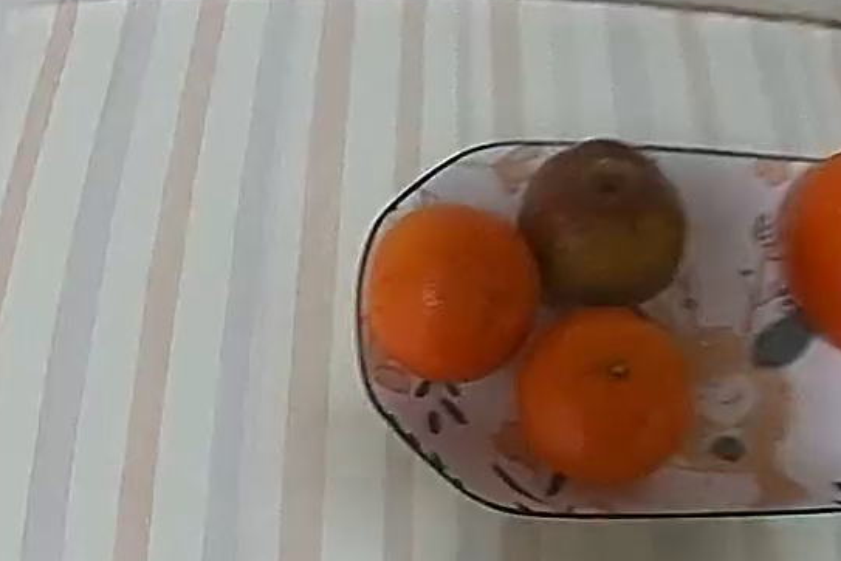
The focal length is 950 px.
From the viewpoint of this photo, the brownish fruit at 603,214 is 330 millimeters away.
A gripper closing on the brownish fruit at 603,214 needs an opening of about 58 millimeters.
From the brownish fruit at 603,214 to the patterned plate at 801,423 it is 120 millimeters.
